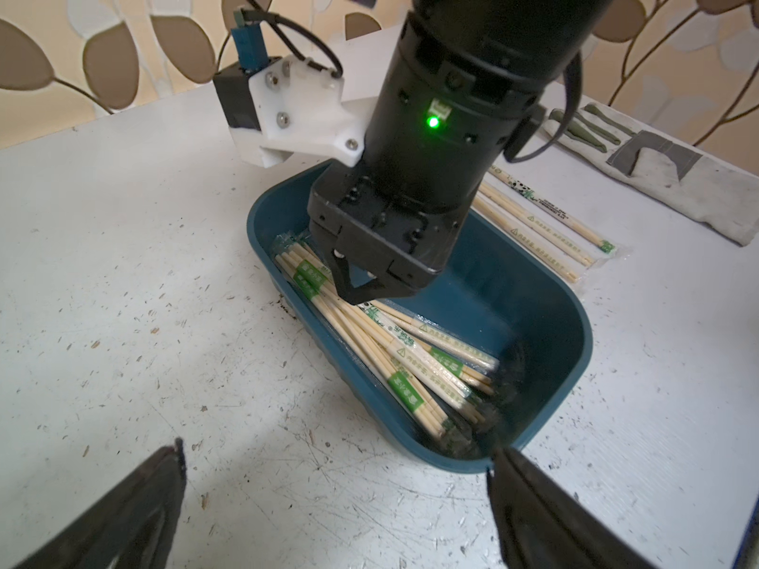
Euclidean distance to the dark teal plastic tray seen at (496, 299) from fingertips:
0.225 m
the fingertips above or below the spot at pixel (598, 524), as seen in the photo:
above
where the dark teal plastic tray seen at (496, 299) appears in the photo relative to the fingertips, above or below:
above
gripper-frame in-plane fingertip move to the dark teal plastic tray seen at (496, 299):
right 0.135 m, down 0.047 m
